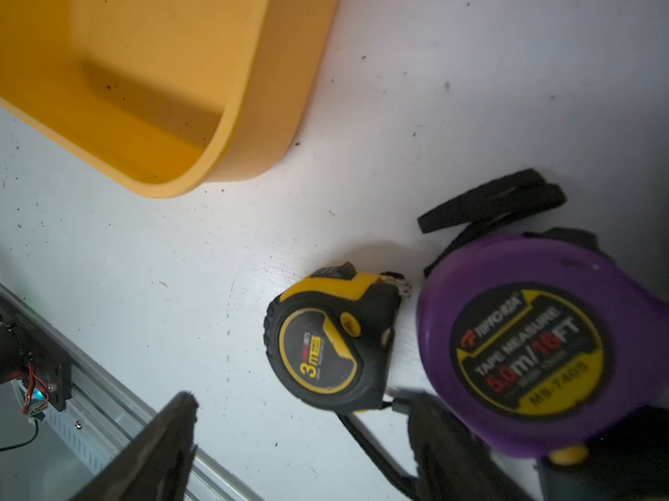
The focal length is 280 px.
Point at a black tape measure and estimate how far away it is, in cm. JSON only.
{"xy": [329, 321], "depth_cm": 11.9}
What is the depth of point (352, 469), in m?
0.169
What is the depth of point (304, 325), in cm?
12.4
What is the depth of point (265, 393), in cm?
19.2
